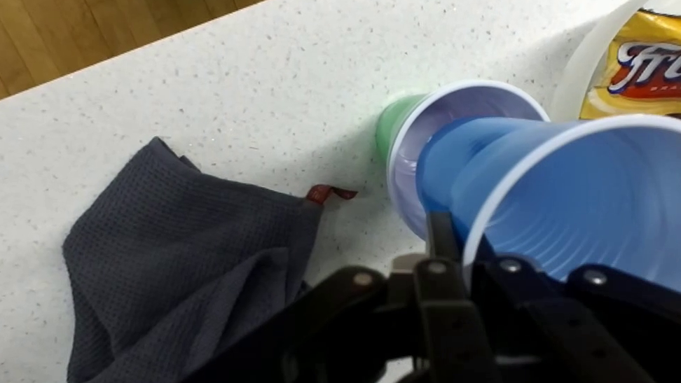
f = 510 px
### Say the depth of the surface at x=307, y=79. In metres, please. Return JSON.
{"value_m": 0.363}

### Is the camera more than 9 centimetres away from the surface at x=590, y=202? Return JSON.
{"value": true}

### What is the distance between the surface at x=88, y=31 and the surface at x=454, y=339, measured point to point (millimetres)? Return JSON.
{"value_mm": 1288}

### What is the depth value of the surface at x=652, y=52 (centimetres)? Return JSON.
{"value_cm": 33.3}

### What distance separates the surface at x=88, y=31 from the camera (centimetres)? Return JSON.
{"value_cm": 117.3}

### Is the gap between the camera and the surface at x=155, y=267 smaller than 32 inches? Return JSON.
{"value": true}

